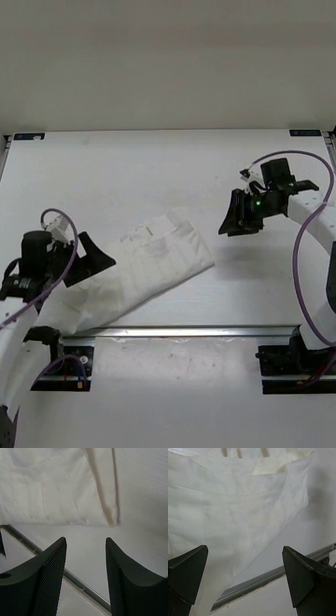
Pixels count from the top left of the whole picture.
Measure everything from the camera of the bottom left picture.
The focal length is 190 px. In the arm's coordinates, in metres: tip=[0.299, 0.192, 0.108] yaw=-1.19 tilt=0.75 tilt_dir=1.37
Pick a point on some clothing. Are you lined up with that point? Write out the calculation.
Clothing: pixel (35, 483)
Spot straight below the gripper: (138, 503)
Error right in the image ≈ -0.160 m
Error up in the image ≈ -0.004 m
Image right, in the arm's axes = (cos(yaw), sin(yaw)) = (cos(-1.19), sin(-1.19)) = (0.372, -0.928)
Image up, in the arm's axes = (-sin(yaw), cos(yaw)) = (0.928, 0.372)
Move = error right · image right + error up · image up = -0.160 · (0.372, -0.928) + (-0.004) · (0.928, 0.372) = (-0.063, 0.147) m
New position = tip + move = (0.299, 0.192) + (-0.063, 0.147) = (0.236, 0.339) m
Length of the move = √((-0.063)² + 0.147²) = 0.160 m
Lined up (within 0.02 m)? 0.160 ≥ 0.02, so no
